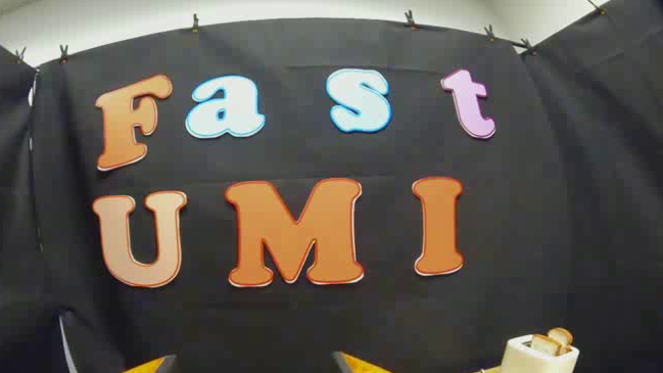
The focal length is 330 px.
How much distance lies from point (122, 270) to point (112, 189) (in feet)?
0.932

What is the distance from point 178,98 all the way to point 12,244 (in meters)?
0.745

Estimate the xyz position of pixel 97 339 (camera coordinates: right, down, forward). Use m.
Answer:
(-0.747, 0.572, 0.753)

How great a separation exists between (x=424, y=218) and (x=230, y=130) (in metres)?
0.620

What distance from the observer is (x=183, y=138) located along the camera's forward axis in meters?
0.874

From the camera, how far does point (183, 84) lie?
908mm

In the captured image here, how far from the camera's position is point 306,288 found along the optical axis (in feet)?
2.716

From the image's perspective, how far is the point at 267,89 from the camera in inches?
36.81

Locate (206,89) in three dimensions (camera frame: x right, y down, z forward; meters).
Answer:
(-0.364, -0.350, 0.913)

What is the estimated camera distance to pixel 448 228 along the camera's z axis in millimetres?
910

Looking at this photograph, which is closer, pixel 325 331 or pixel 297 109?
pixel 325 331

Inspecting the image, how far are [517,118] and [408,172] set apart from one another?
0.536 meters

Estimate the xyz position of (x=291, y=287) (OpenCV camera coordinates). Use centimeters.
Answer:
(-9.9, 30.4, 82.4)

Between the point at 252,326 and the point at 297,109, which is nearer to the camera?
the point at 252,326

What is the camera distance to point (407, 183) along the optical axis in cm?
91.9

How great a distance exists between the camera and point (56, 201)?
0.778 m

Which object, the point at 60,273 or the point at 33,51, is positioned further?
the point at 33,51

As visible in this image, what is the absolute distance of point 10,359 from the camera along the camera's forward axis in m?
0.431

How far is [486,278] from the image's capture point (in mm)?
895

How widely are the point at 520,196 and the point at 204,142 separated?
101.4 cm

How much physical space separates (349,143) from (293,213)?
0.901 feet
